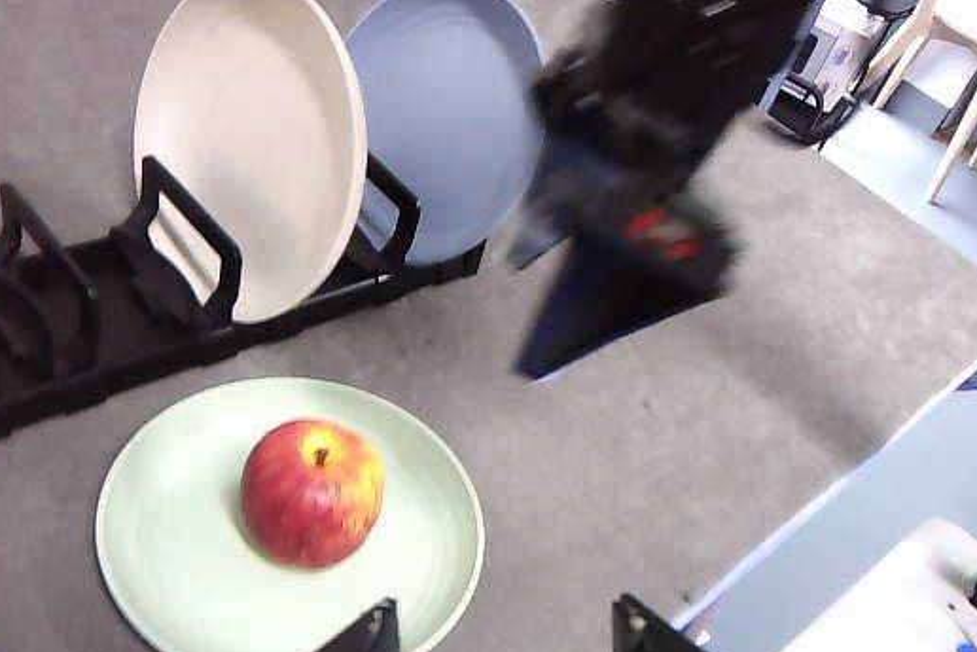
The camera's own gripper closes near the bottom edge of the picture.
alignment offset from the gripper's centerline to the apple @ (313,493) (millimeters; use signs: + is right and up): [-94, -94]
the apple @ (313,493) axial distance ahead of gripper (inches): 10.7
